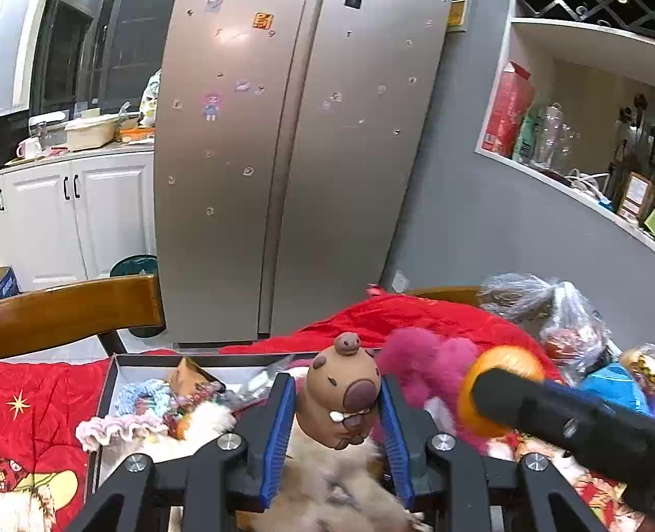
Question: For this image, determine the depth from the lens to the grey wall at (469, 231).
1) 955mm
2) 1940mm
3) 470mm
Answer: 1)

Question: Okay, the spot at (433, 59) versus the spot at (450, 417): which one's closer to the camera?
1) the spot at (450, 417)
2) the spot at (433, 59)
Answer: 1)

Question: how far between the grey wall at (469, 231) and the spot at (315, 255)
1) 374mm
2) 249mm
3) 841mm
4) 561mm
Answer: 4)

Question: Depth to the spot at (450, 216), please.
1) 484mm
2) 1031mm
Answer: 2)

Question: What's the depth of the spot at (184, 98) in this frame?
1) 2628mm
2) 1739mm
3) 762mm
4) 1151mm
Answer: 3)

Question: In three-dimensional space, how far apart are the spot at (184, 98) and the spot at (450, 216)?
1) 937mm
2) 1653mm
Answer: 1)

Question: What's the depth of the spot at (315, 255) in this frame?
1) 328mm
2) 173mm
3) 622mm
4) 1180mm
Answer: 4)

